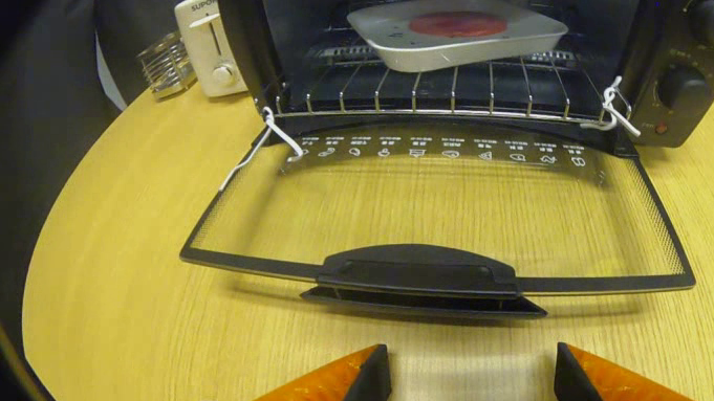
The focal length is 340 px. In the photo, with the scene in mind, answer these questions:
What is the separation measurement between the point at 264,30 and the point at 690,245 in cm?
35.0

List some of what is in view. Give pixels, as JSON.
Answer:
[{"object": "white toaster", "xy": [210, 42]}, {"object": "small glass jar", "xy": [166, 64]}, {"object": "white square plate", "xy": [454, 42]}, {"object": "wire rack", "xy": [428, 89]}]

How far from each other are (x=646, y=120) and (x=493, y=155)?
0.12m

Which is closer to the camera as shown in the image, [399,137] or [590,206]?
[590,206]

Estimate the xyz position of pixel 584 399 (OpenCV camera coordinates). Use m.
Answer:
(0.069, 0.079, 0.075)

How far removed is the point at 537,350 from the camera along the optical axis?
130mm

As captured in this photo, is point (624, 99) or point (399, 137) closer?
point (624, 99)

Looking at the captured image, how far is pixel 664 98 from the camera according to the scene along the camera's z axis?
0.444ft

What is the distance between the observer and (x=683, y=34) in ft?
0.32

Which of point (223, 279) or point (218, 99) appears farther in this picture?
point (218, 99)

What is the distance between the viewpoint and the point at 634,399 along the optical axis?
0.06 metres

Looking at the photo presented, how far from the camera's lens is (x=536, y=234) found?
0.584 feet

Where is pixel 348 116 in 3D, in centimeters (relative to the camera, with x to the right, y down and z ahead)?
(-1.0, -7.6, 26.7)

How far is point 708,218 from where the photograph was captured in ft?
0.46

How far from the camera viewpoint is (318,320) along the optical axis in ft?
0.58

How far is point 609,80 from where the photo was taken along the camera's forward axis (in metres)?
0.16

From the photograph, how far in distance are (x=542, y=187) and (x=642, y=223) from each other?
7.6 centimetres

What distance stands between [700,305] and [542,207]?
0.13 metres
